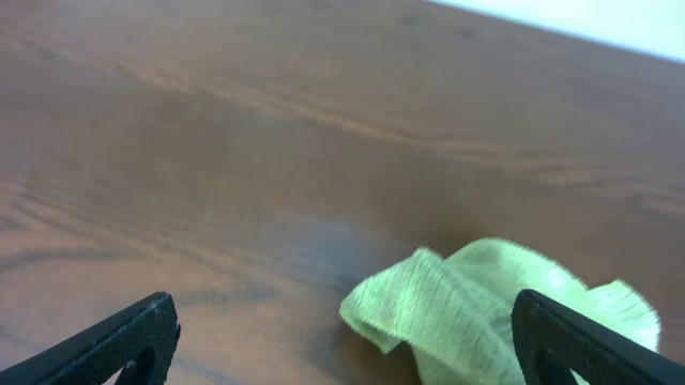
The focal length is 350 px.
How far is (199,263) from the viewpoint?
0.850 feet

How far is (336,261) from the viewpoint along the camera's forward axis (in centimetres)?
27.5

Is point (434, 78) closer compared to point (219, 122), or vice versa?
point (219, 122)

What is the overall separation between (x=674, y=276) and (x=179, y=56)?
545mm

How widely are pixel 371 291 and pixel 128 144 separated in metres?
0.254

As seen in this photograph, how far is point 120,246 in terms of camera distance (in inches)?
10.15

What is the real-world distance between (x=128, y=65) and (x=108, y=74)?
23 mm

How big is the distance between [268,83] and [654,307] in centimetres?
42.0

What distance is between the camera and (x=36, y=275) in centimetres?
23.8

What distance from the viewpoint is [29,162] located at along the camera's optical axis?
0.288 metres

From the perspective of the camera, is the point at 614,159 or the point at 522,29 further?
the point at 522,29

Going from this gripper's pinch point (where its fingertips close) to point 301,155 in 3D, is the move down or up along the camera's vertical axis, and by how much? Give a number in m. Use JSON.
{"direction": "up", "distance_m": 0.069}

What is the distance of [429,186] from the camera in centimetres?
33.3

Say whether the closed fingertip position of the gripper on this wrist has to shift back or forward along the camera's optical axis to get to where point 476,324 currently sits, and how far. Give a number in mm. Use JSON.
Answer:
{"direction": "forward", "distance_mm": 88}

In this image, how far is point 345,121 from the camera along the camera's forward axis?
37.0cm

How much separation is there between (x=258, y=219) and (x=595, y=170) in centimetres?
36.5

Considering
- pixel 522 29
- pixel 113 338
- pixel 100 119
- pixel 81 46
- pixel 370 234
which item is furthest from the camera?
pixel 522 29

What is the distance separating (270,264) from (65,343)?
0.665ft

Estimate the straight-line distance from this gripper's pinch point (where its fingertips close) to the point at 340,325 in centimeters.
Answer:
16.4

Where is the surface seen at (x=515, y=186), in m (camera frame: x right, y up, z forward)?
(0.177, 0.004, 0.349)

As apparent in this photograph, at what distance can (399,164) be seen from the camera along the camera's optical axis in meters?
0.344

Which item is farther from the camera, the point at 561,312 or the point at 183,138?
the point at 183,138

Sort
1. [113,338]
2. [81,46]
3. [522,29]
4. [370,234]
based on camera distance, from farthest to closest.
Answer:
[522,29] → [81,46] → [370,234] → [113,338]

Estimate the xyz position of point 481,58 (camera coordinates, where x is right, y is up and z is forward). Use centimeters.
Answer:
(19.7, 18.5, 48.1)

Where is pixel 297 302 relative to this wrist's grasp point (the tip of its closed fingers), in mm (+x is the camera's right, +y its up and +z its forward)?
(-31, -46, 158)

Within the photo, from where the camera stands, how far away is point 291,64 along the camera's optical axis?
412 millimetres

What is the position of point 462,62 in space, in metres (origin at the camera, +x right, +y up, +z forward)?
(0.167, 0.174, 0.467)
